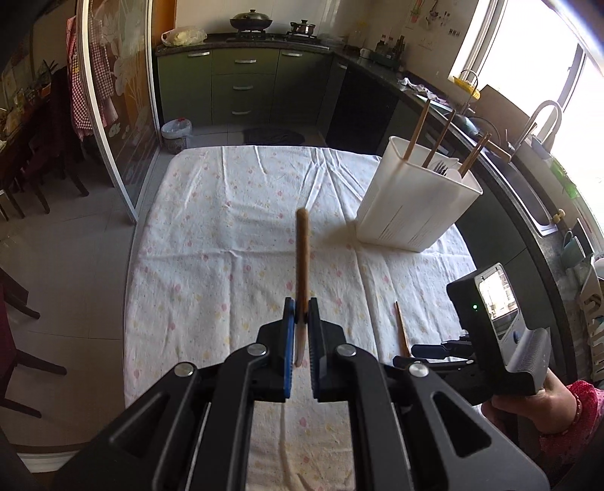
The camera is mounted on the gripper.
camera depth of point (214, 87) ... 131.7 centimeters.
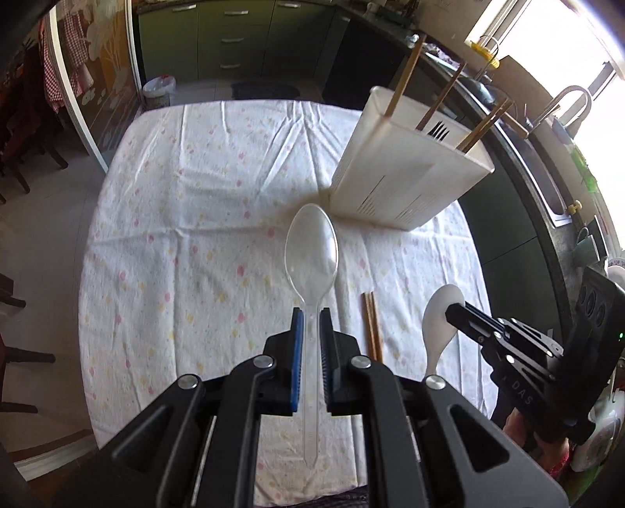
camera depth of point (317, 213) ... 12.7 centimeters.
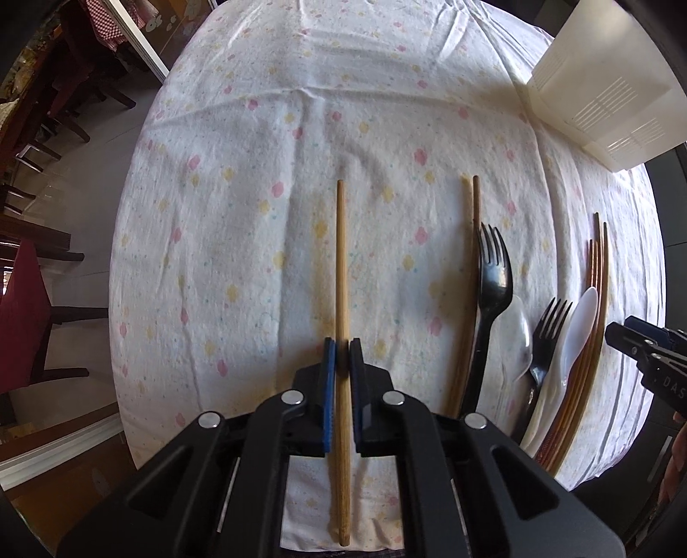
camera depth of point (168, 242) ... 13.8 centimeters.
